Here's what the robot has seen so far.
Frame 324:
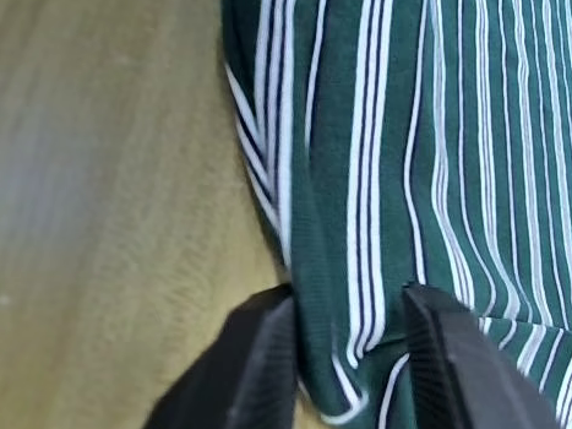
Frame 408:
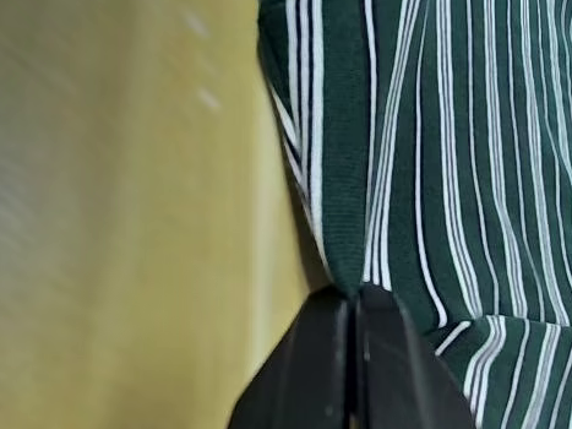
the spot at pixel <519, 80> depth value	20.7 cm.
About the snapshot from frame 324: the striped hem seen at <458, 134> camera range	16.8 cm.
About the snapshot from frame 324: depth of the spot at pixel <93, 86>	10.1 cm.
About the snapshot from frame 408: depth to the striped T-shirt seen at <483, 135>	17.6 cm.
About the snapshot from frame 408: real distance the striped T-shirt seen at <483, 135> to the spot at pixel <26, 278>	18.2 cm.
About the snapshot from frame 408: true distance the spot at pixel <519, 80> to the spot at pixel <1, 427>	25.7 cm.
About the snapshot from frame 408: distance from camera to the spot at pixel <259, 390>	6.1 cm.
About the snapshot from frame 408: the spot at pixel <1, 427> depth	7.5 cm.
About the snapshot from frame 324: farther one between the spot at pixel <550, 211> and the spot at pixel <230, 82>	The spot at pixel <550, 211>.
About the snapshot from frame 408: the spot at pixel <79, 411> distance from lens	8.2 cm.
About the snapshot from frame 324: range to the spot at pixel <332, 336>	9.9 cm.
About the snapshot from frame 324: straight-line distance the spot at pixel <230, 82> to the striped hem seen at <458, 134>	10.8 cm.
